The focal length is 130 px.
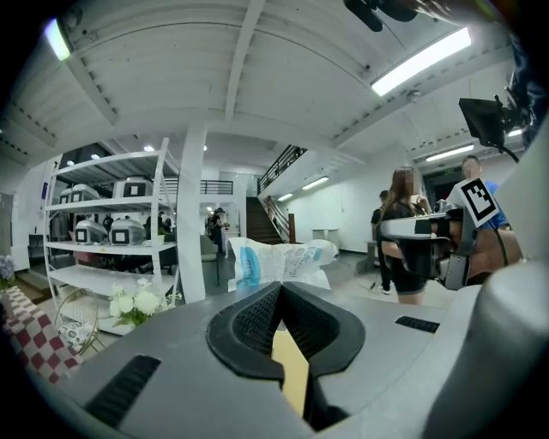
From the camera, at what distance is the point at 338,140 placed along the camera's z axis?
2173mm

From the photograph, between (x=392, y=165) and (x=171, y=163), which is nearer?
(x=171, y=163)

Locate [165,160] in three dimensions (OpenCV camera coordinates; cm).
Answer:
(-108.9, -57.1, 96.3)

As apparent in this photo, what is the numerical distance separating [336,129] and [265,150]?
5.653 metres

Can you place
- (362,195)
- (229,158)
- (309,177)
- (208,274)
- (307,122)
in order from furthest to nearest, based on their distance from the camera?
1. (229,158)
2. (309,177)
3. (362,195)
4. (208,274)
5. (307,122)

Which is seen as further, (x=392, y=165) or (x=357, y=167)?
(x=357, y=167)

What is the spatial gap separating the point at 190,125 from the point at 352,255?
432.8cm

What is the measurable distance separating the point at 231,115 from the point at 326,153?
74.94 inches

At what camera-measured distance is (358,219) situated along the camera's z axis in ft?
10.319

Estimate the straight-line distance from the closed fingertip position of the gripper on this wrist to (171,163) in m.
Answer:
1.670

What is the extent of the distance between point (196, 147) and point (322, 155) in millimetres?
2381

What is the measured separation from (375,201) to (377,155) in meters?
1.123

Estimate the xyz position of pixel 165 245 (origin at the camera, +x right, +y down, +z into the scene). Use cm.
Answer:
(-107.9, 25.4, 101.9)

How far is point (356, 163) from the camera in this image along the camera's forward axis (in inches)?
120.21

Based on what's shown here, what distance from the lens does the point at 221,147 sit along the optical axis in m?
5.853

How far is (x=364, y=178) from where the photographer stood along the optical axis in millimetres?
2882

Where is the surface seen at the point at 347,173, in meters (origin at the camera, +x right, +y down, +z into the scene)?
(2.012, -1.317, 3.347)

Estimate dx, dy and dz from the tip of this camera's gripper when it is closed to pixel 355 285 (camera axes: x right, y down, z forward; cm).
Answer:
(139.5, 113.1, 188.0)

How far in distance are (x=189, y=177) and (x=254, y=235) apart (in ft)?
10.460

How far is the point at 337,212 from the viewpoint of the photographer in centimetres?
380.9

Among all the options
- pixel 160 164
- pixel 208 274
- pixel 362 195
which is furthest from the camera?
pixel 362 195

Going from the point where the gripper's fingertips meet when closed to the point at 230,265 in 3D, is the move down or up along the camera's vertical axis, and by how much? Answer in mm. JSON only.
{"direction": "down", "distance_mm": 1008}

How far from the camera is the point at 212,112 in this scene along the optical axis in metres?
1.432

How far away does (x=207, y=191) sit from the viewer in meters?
6.315

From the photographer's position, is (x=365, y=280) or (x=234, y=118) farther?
(x=365, y=280)

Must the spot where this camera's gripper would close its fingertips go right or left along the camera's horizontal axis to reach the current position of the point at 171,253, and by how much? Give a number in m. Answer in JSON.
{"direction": "left", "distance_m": 1.413}

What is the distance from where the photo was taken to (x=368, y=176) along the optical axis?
109.52 inches
